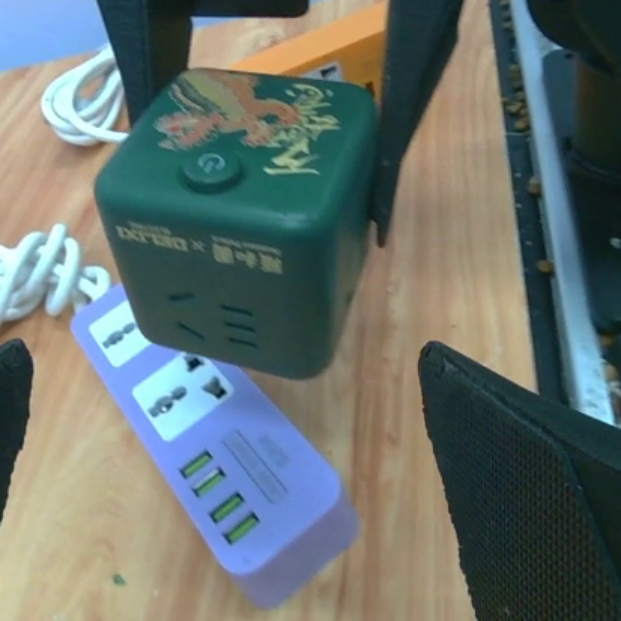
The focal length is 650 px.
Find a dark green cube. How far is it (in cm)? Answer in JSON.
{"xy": [236, 176], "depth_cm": 13.7}
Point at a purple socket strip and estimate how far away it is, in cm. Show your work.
Position in the image: (257, 489)
Opposite edges: (162, 472), (259, 391)
Span in pixels = √((259 − 162)² + (472 − 391)²) = 126 px
True span ≈ 4.7 cm
Distance from the camera = focal length × true span / span in pixels = 650 × 4.7 / 126 = 24.2 cm
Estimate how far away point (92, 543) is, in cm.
26.3
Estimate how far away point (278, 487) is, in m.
0.221
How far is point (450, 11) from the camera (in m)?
0.153
